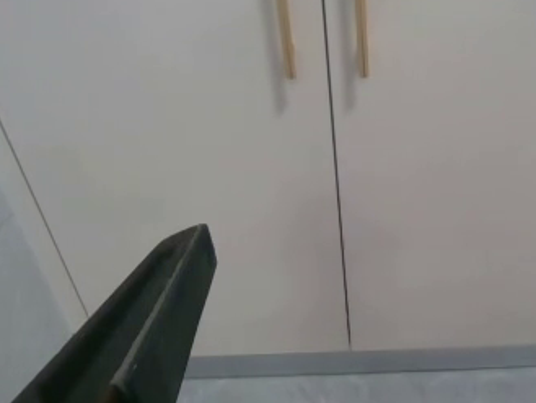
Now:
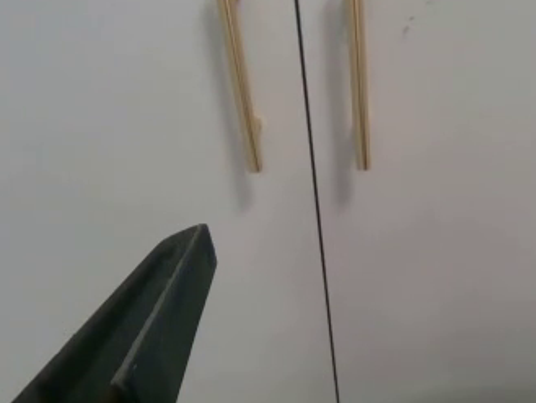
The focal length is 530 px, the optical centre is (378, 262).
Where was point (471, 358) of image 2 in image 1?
[444, 236]
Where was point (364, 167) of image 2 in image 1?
[364, 76]
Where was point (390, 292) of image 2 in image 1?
[383, 179]
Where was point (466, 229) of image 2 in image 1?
[436, 127]
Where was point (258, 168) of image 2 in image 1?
[292, 76]
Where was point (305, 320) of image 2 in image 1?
[321, 202]
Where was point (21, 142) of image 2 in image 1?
[132, 60]
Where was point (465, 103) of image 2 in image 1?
[431, 31]
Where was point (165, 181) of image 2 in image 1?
[227, 90]
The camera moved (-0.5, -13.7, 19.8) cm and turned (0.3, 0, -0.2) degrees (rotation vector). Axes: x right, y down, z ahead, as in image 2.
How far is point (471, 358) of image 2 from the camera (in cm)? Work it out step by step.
Same point in image 1: (444, 236)
Lens distortion: small
Without the rotation = (444, 236) rotated by (-0.3, 0, 0.2) degrees = (444, 239)
Disparity in y = 239 - 358 = -119 px
Pixels from centre = 239 - 262 = -23 px
Depth = (focal length * move down - pixels from centre * move ahead) / disparity = (530 * (-13.7) - (-23) * 19.8) / (-119) = (-7261 - (-455.4)) / (-119) = -6805.6 / (-119) = 57.2 cm
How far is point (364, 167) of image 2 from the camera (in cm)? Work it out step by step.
Same point in image 1: (364, 76)
Lens distortion: small
Without the rotation = (364, 76) rotated by (-0.3, 0, 0.2) degrees = (365, 79)
Disparity in y = 79 - 167 = -88 px
Pixels from centre = 79 - 262 = -183 px
Depth = (focal length * move down - pixels from centre * move ahead) / disparity = (530 * (-13.7) - (-183) * 19.8) / (-88) = (-7261 - (-3623.4)) / (-88) = -3637.6 / (-88) = 41.3 cm
